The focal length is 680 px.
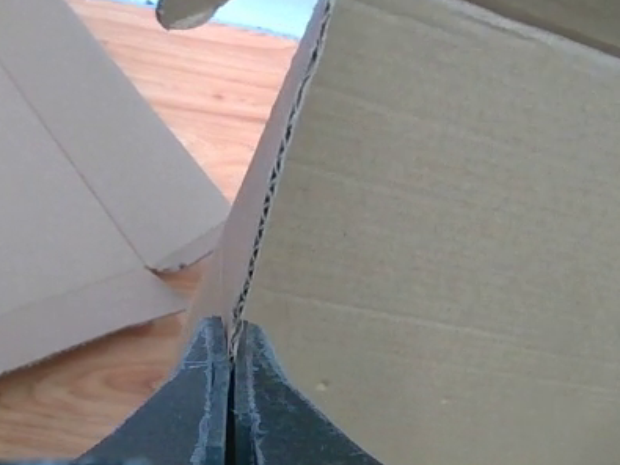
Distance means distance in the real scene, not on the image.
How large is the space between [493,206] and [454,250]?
0.62 inches

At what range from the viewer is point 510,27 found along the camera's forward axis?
165 millimetres

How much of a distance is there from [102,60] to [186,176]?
0.334 ft

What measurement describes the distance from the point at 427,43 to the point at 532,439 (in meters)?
0.156

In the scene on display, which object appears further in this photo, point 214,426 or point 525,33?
point 525,33

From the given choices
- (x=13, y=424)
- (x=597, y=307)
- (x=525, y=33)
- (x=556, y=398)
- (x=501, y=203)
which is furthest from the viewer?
(x=13, y=424)

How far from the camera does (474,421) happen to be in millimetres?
235

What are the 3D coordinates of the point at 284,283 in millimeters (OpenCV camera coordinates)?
(-7, 14, 187)

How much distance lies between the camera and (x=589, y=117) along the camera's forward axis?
0.182 meters

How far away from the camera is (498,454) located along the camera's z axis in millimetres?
248

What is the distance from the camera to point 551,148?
0.184 metres

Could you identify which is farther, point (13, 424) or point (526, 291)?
point (13, 424)

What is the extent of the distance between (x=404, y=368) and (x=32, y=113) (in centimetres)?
29.3

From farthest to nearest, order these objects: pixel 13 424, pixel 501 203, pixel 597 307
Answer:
pixel 13 424
pixel 597 307
pixel 501 203

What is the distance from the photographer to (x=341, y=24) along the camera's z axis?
154 millimetres

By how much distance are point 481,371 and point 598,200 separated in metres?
0.064

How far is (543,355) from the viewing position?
8.93 inches

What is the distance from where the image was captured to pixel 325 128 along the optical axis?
0.167 meters

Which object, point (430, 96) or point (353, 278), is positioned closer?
point (430, 96)

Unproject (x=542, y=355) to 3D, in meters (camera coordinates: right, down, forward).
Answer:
(0.074, 0.040, 0.227)

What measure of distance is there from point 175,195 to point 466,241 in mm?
231

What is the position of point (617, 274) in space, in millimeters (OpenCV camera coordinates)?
(92, 13, 215)

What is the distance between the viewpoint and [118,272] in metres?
0.352
